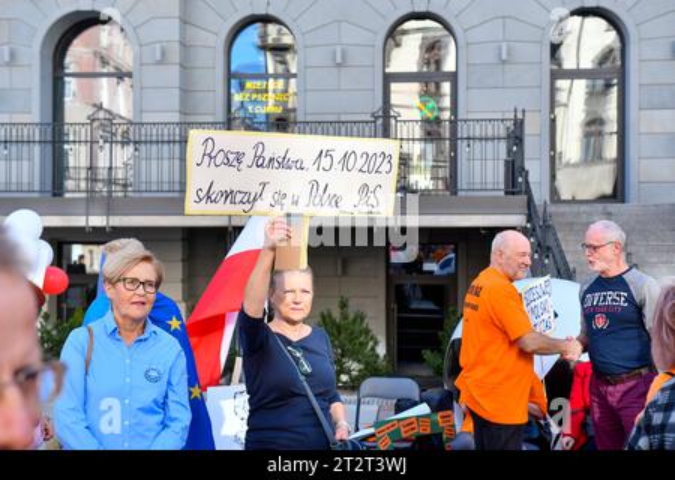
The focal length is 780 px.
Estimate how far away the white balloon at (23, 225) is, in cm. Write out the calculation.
Edges: (6, 217), (42, 232)
Real size ~ 19.8 cm
Apparent size = sqrt((42 - 6)**2 + (232 - 217)**2) = 39 px
Depth = focal length * real size / apparent size = 780 * 19.8 / 39 = 396.0 cm
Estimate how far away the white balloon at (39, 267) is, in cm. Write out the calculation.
Edges: (46, 241), (33, 284)
Real size ~ 24.7 cm
Apparent size = sqrt((46 - 33)**2 + (284 - 241)**2) = 45 px
Depth = focal length * real size / apparent size = 780 * 24.7 / 45 = 428.1 cm
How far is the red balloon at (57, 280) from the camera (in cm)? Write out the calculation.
Edges: (55, 265), (55, 295)
Real size ~ 21.0 cm
Apparent size = 295 - 265 = 30 px
Depth = focal length * real size / apparent size = 780 * 21.0 / 30 = 546.0 cm
